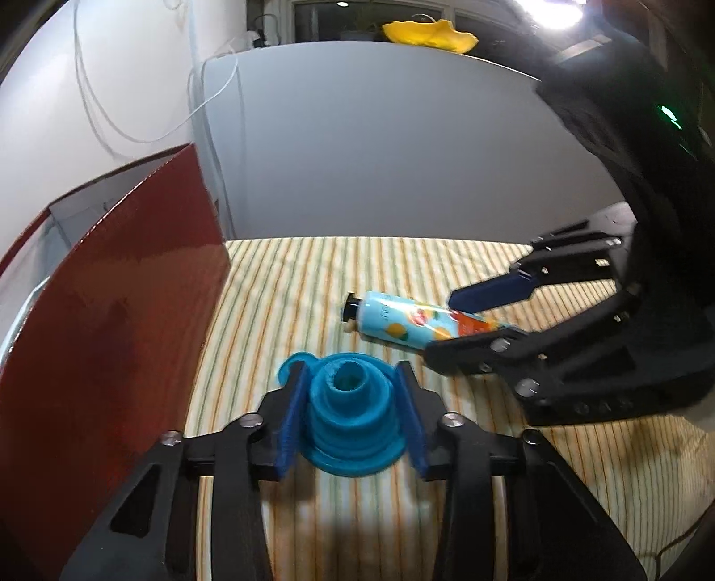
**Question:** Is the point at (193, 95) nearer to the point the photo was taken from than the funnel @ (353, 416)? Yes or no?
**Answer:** no

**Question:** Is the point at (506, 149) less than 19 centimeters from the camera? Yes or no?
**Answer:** no

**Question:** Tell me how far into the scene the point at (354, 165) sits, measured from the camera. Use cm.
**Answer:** ~49.6 centimeters

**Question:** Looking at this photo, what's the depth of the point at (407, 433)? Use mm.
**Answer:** ~88 millimeters

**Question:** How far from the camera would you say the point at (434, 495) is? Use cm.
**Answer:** ~9.5 centimeters

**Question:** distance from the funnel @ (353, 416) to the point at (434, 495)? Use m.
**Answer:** ~0.055 meters

